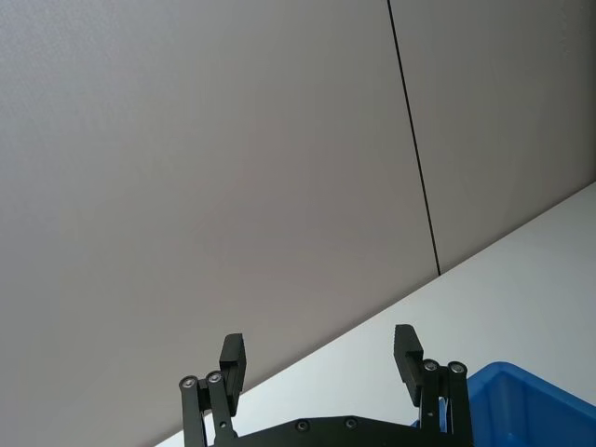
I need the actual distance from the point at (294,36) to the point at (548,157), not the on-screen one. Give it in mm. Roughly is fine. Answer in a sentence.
From the point at (294,36) to the point at (548,157) it is 509 mm.
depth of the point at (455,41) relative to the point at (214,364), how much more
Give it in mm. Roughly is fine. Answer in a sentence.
Seen from the camera, the point at (455,41) lies further off than the point at (214,364) by about 78 mm.
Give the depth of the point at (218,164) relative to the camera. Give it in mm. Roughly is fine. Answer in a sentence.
The point at (218,164) appears at a camera distance of 393 mm.
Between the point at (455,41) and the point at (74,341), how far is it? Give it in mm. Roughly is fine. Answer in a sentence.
The 3D distance between the point at (74,341) and the point at (455,41) comes to 591 mm.
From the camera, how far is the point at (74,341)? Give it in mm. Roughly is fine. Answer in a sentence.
The image puts the point at (74,341) at a depth of 357 mm.
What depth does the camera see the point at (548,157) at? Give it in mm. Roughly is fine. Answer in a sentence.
The distance from the camera to the point at (548,157) comes out to 640 mm.
